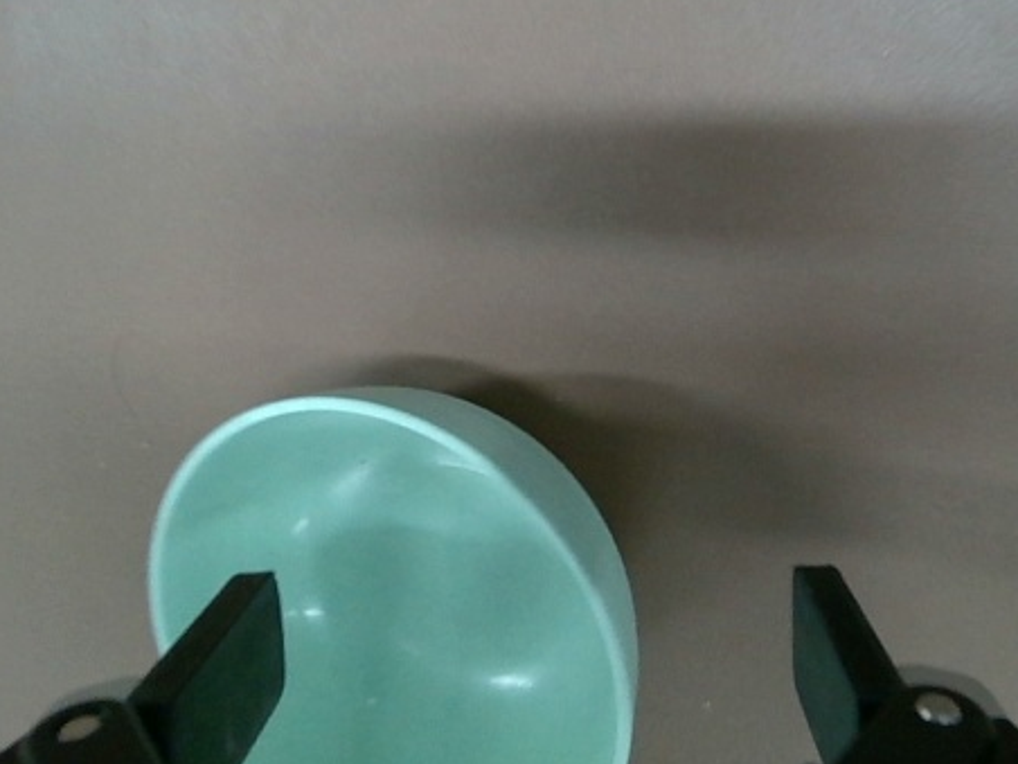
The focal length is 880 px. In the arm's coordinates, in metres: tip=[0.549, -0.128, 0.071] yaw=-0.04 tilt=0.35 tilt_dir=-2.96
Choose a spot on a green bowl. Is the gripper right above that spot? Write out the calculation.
Green bowl: at (462, 656)
Where the gripper would land: (651, 433)
Offset right in the image: about -0.055 m
Offset up in the image: about -0.074 m
Image right, in the arm's axes = (cos(yaw), sin(yaw)) = (cos(-0.04), sin(-0.04)) = (0.999, -0.040)
Image up, in the arm's axes = (-sin(yaw), cos(yaw)) = (0.040, 0.999)
Move = offset right * image right + offset up * image up = -0.055 * (0.999, -0.040) + (-0.074) * (0.040, 0.999) = (-0.058, -0.072) m
New position = tip + move = (0.549, -0.128) + (-0.058, -0.072) = (0.491, -0.200) m
Length of the move = sqrt((-0.058)^2 + (-0.072)^2) = 0.092 m
Lined up (within 0.02 m)? 0.092 >= 0.02, so no
